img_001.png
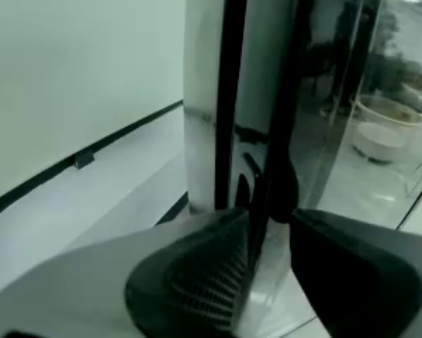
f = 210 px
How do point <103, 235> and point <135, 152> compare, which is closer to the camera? point <103, 235>
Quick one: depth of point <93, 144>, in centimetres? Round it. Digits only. 88
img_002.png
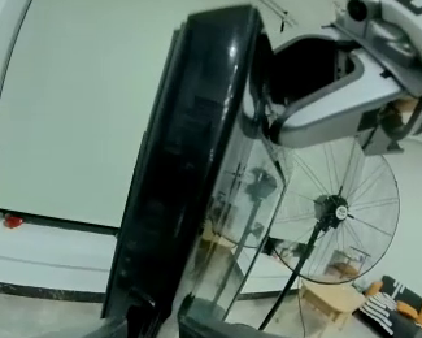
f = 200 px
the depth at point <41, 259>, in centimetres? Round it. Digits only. 73
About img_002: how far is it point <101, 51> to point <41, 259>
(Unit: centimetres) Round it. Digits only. 126
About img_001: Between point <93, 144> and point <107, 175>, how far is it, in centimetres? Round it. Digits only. 15
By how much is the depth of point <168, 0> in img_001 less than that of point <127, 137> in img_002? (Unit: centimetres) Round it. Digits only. 40
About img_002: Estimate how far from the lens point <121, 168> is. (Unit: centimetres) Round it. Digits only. 112
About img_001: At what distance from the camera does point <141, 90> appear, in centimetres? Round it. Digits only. 87
